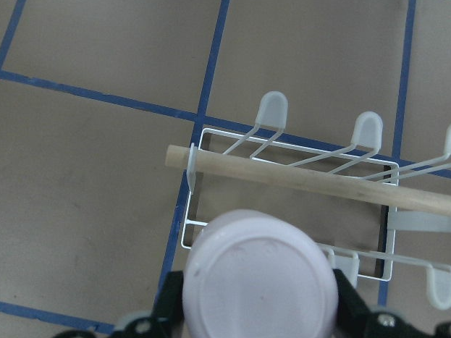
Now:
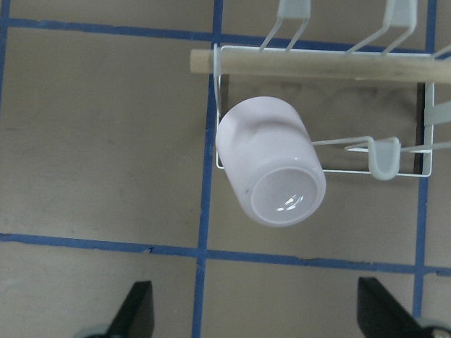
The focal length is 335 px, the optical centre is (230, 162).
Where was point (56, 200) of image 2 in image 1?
[5, 260]
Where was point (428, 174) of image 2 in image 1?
[388, 279]
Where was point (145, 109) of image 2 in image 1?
[119, 177]
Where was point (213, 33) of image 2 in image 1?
[197, 114]
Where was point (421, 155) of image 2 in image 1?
[382, 261]
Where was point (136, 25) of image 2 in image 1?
[124, 96]
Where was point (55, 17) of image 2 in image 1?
[46, 77]
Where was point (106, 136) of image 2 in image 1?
[73, 199]
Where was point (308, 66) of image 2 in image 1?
[278, 176]
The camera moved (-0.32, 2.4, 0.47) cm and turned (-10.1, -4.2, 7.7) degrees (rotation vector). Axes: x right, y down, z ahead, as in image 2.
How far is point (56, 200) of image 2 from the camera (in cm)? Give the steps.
Match in image 1: (5, 260)
Lens distortion: small
With the camera's turn undone = (5, 260) rotated by (10.1, 4.2, -7.7) degrees = (57, 221)
Parallax in y = 221 - 200 = 21 px
Pixels from centre = 221 - 162 = 59 px
Depth = (focal length * move down - pixels from centre * move ahead) / parallax = (335 * 2.4 - 59 * 0.47) / 21 = (804 - 27.73) / 21 = 776.27 / 21 = 37.0 cm
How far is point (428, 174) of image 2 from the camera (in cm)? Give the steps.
Match in image 1: (388, 279)
Lens distortion: small
With the camera's turn undone = (388, 279) rotated by (10.1, 4.2, -7.7) degrees = (423, 196)
Parallax in y = 196 - 174 = 22 px
Pixels from centre = 196 - 162 = 34 px
Depth = (focal length * move down - pixels from centre * move ahead) / parallax = (335 * 2.4 - 34 * 0.47) / 22 = (804 - 15.98) / 22 = 788.02 / 22 = 35.8 cm
